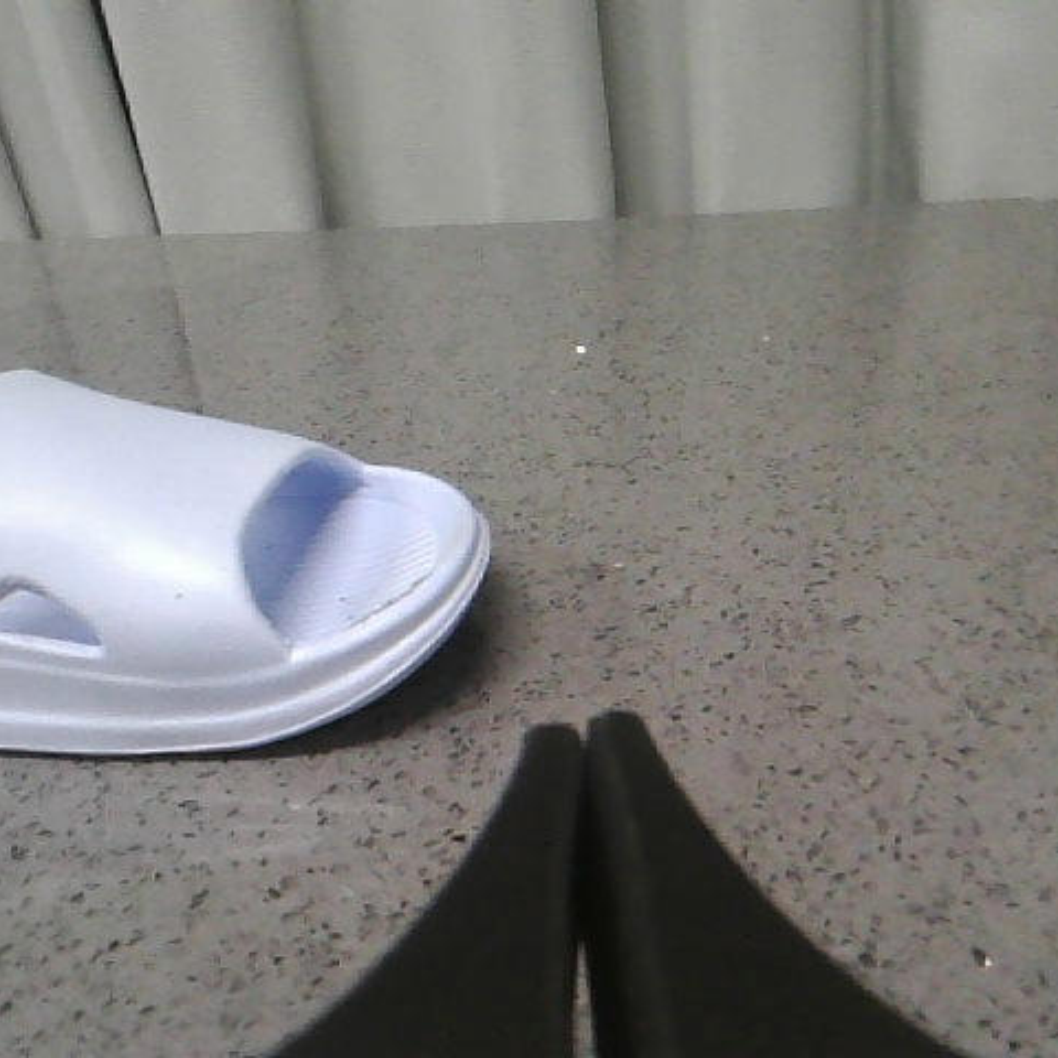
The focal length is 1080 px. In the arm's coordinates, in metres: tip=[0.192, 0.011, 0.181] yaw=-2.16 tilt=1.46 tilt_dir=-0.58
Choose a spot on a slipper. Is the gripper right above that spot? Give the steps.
Slipper: at (137, 574)
Spot straight below the gripper: below the picture
Offset right in the picture ≈ -0.092 m
Offset up in the picture ≈ 0.098 m
Picture right, in the arm's axes = (cos(yaw), sin(yaw)) = (cos(-2.16), sin(-2.16)) = (-0.556, -0.831)
Picture up, in the arm's axes = (-sin(yaw), cos(yaw)) = (0.831, -0.556)
Move = offset right × picture right + offset up × picture up = -0.092 × (-0.556, -0.831) + 0.098 × (0.831, -0.556) = (0.133, 0.022) m
Target = tip + move = (0.192, 0.011) + (0.133, 0.022) = (0.325, 0.033) m
Distance to move = √(0.133² + 0.022²) = 0.135 m
Lined up (within 0.02 m)? 0.135 ≥ 0.02, so no
